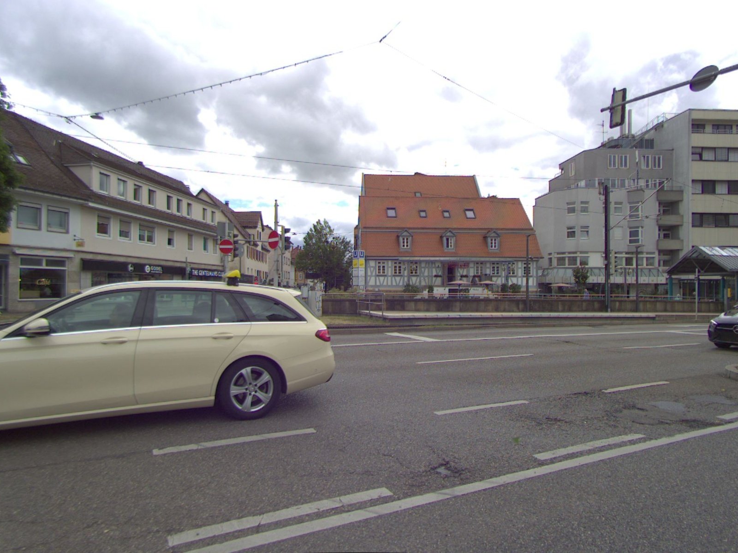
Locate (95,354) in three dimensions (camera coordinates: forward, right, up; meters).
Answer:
(4.20, -2.55, -0.70)

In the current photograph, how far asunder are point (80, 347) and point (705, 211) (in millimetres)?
68145

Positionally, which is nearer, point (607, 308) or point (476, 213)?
point (607, 308)

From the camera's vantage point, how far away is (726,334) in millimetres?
11647

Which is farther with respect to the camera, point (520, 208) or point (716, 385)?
point (520, 208)

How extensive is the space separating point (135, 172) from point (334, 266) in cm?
2608

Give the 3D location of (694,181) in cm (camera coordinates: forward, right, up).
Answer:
(5558, 3929, 1099)

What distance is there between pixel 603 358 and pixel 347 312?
6.03 metres

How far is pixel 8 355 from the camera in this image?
3891 millimetres

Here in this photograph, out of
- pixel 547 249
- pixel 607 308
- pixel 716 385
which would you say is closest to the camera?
pixel 716 385

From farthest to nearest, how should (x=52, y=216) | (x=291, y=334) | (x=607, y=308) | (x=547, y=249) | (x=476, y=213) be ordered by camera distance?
1. (x=547, y=249)
2. (x=476, y=213)
3. (x=52, y=216)
4. (x=607, y=308)
5. (x=291, y=334)

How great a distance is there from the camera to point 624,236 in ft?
183

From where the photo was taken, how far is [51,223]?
27217mm

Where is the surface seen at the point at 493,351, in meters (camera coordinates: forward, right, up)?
(9.82, 2.68, -1.57)

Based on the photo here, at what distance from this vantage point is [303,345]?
16.9ft

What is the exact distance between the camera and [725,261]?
3344 cm

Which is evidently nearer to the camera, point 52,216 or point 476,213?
point 52,216

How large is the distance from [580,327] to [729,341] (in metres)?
4.63

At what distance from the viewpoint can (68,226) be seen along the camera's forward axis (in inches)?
1107

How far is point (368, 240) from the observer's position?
46.3 m

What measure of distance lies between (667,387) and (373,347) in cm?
443

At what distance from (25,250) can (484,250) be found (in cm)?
3748

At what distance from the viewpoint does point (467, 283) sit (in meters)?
44.2
